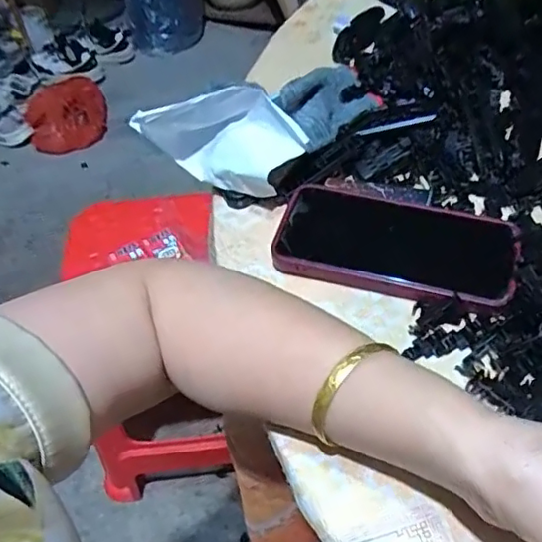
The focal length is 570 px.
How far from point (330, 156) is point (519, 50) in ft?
0.680

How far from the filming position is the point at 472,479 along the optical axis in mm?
214

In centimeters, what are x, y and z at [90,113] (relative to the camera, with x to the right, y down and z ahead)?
(-64.0, -55.2, 214.0)

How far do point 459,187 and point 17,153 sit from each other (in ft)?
6.276

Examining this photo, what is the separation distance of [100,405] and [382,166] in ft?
0.899

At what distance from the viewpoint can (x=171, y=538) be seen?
3.516ft

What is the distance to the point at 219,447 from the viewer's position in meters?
0.967

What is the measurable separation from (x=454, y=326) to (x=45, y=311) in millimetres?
238

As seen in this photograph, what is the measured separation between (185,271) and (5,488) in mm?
148

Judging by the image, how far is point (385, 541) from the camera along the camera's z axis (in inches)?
10.44

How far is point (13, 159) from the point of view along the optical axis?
2.032 metres

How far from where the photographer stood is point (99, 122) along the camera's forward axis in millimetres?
2065

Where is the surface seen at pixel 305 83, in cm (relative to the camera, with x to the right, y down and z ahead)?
(2.8, -14.5, 46.2)

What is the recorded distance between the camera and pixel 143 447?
0.967m

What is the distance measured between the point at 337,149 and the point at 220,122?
91mm

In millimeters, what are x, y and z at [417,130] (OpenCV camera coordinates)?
(114, -107, 449)

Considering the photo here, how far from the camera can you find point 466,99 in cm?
46.2

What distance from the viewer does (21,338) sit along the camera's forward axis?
248mm
